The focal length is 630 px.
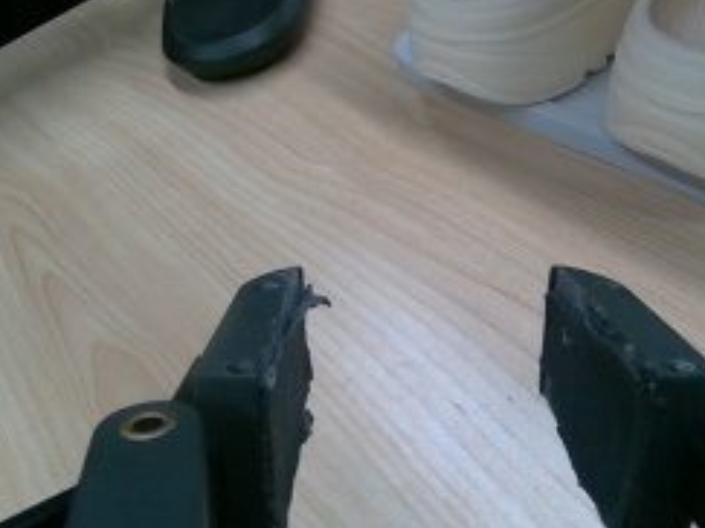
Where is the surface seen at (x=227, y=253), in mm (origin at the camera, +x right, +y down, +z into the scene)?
(-55, -4, 280)

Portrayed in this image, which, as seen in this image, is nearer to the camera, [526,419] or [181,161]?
[526,419]

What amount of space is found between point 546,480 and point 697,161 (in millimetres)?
121

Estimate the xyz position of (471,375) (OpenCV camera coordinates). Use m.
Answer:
(0.041, 0.038, 0.214)

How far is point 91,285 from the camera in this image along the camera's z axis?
288 mm

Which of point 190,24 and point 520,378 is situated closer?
point 520,378

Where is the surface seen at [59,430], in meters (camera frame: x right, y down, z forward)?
(-0.110, 0.063, 0.239)

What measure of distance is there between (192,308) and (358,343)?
76 millimetres

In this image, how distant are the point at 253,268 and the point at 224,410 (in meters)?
0.201

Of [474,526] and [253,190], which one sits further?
[253,190]

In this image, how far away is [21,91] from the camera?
0.426 m

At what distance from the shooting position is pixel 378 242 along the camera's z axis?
10.39 inches

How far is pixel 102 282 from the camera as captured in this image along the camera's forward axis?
287 millimetres

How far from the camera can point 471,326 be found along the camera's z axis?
8.92 inches

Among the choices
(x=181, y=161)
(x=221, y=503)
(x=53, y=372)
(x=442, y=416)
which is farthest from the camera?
(x=181, y=161)

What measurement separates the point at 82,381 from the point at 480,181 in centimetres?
18.4

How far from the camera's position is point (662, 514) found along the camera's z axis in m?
0.075

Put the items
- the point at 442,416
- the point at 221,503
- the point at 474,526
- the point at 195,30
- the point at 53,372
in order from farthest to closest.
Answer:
the point at 195,30 → the point at 53,372 → the point at 442,416 → the point at 474,526 → the point at 221,503

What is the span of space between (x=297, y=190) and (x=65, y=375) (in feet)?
0.417

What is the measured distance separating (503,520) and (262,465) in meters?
0.131

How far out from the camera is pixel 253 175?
1.023 ft

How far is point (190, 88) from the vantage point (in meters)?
0.379

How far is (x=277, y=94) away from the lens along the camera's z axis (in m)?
0.354
